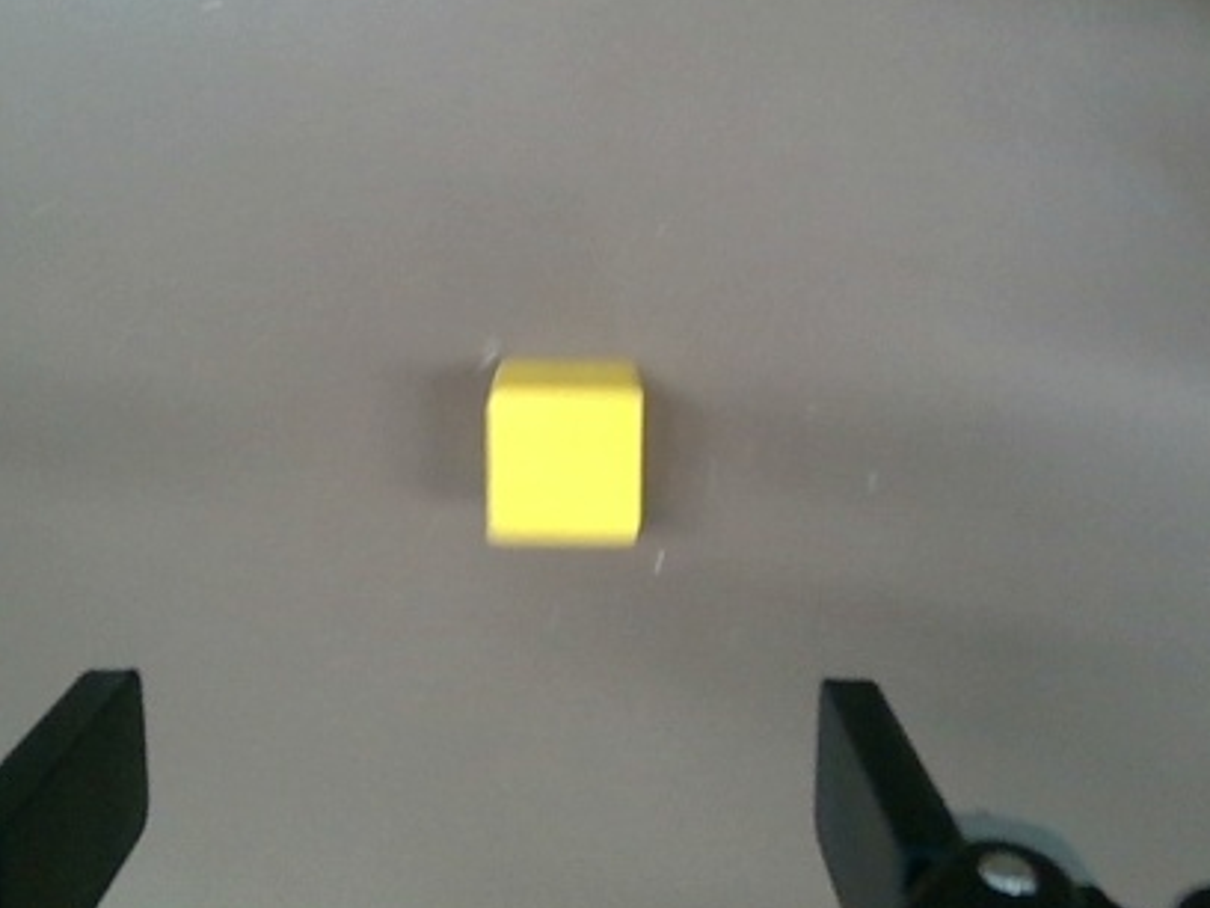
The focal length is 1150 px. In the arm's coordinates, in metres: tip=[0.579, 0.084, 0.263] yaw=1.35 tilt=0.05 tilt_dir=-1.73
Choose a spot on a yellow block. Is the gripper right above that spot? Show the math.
Yellow block: pixel (564, 452)
Spot straight below the gripper: (558, 398)
Offset right in the image ≈ 0.002 m
Offset up in the image ≈ -0.018 m
Image right, in the arm's axes = (cos(yaw), sin(yaw)) = (cos(1.35), sin(1.35)) = (0.219, 0.976)
Image up, in the arm's axes = (-sin(yaw), cos(yaw)) = (-0.976, 0.219)
Move = offset right * image right + offset up * image up = 0.002 * (0.219, 0.976) + (-0.018) * (-0.976, 0.219) = (0.018, -0.002) m
Goal = tip + move = (0.579, 0.084) + (0.018, -0.002) = (0.597, 0.082) m
Length of the move = sqrt(0.018^2 + (-0.002)^2) = 0.018 m
Lined up (within 0.02 m)? 0.018 < 0.02, so yes
